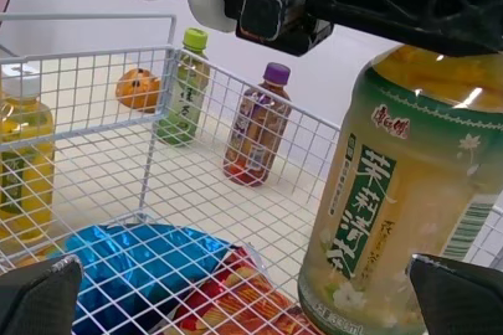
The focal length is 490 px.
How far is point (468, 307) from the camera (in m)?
0.082
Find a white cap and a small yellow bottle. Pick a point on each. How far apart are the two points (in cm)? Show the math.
White cap: pixel (19, 77), depth ≈ 35.8 cm
Small yellow bottle: pixel (19, 117), depth ≈ 37.0 cm
Gap across the image ≈ 2.7 cm
Depth gap = 37.0 − 35.8 = 1.2 cm
Distance = √(gap across the image² + depth gap²) = √(2.7² + 1.2²) = 3.0 cm
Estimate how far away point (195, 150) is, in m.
0.671
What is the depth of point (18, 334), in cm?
6.9
